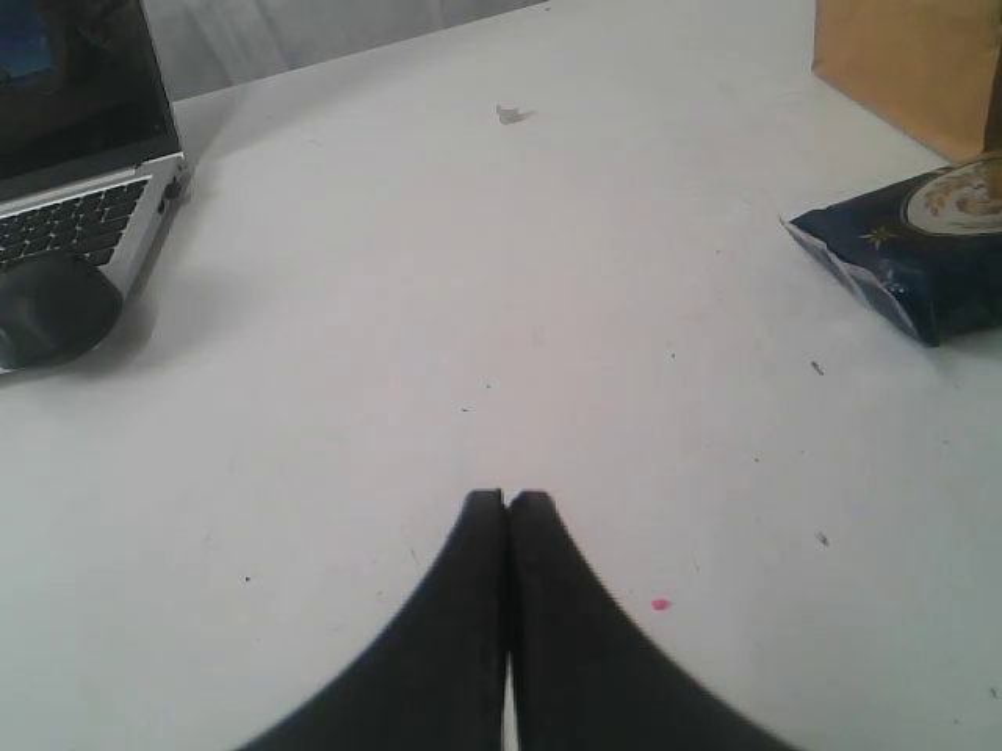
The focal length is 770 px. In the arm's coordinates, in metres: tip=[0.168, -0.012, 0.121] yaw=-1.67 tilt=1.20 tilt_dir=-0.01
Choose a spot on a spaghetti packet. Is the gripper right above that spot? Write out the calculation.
Spaghetti packet: pixel (916, 257)
Going straight down, the gripper lands: below the image
Gap right in the image ≈ 0.137 m
Gap up in the image ≈ 0.173 m
Image right, in the arm's axes = (cos(yaw), sin(yaw)) = (cos(-1.67), sin(-1.67)) = (-0.099, -0.995)
Image up, in the arm's axes = (-sin(yaw), cos(yaw)) = (0.995, -0.099)
Move = gap right × image right + gap up × image up = 0.137 × (-0.099, -0.995) + 0.173 × (0.995, -0.099) = (0.159, -0.153) m
Target = tip + move = (0.168, -0.012) + (0.159, -0.153) = (0.327, -0.165) m
Distance to move = √(0.159² + (-0.153)²) = 0.221 m
Lined up (within 0.02 m)? 0.221 ≥ 0.02, so no
